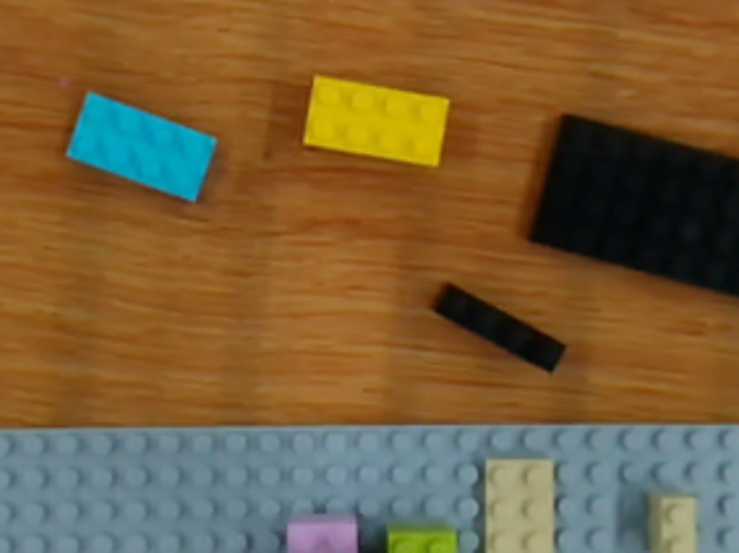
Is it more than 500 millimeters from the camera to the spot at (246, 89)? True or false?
False
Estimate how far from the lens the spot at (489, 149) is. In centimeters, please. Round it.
~29 centimeters
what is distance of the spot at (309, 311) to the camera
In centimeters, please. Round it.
~28 centimeters
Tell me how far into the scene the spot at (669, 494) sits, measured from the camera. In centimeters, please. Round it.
~28 centimeters
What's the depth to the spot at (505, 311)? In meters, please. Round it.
~0.29 meters
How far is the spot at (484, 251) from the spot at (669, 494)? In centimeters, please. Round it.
~7 centimeters
